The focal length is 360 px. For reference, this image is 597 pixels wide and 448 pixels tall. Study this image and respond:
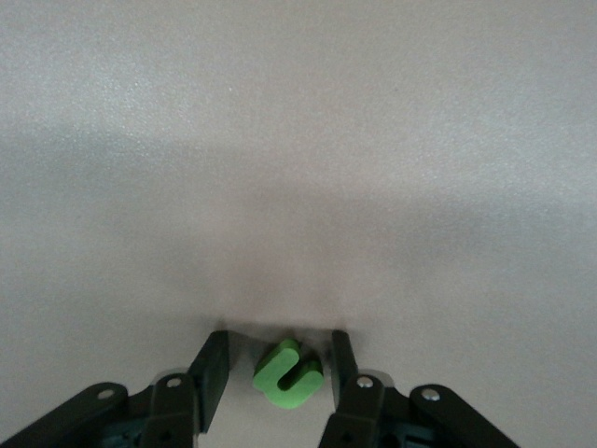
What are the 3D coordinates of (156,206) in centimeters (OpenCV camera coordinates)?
(-5.9, -0.9, 14.6)

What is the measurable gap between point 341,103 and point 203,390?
116mm

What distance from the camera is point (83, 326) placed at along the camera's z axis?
0.155 metres

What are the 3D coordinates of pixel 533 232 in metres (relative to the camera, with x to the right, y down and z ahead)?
(0.095, 0.002, 0.148)

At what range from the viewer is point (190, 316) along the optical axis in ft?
0.505

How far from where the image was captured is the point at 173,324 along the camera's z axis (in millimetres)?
154

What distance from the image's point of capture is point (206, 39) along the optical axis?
13.6 centimetres

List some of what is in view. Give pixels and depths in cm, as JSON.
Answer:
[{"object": "small green letter", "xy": [289, 374], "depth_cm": 15.5}]

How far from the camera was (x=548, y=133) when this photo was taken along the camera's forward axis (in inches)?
5.56

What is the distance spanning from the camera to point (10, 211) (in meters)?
0.147

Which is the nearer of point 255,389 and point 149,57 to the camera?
point 149,57

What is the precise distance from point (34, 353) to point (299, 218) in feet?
0.429

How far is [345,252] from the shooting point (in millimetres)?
149

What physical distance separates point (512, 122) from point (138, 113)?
14.6cm

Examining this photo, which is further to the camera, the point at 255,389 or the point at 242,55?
the point at 255,389

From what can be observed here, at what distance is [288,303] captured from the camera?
6.01 inches

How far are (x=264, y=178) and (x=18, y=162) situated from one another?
0.099 meters
